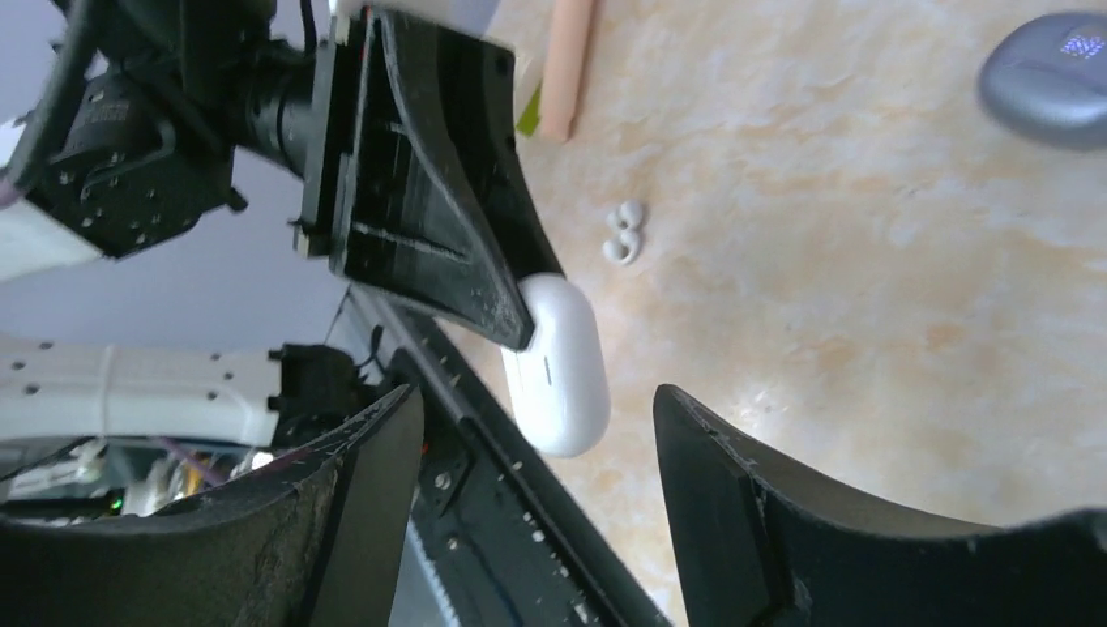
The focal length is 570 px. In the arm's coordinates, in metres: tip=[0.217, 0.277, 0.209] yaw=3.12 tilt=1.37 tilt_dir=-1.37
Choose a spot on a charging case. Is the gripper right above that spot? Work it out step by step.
Charging case: pixel (559, 391)
Spot straight below the gripper: (836, 469)
Gap right in the image ≈ -0.030 m
Gap up in the image ≈ 0.014 m
Image right, in the arm's axes = (cos(yaw), sin(yaw)) = (cos(3.12), sin(3.12)) = (-1.000, 0.022)
Image up, in the arm's axes = (-sin(yaw), cos(yaw)) = (-0.022, -1.000)
Move = gap right * image right + gap up * image up = -0.030 * (-1.000, 0.022) + 0.014 * (-0.022, -1.000) = (0.030, -0.015) m
Goal = tip + move = (0.217, 0.277) + (0.030, -0.015) = (0.247, 0.262) m
Length of the move = sqrt(0.030^2 + (-0.015)^2) = 0.034 m
Lined up (within 0.02 m)? 0.034 >= 0.02, so no
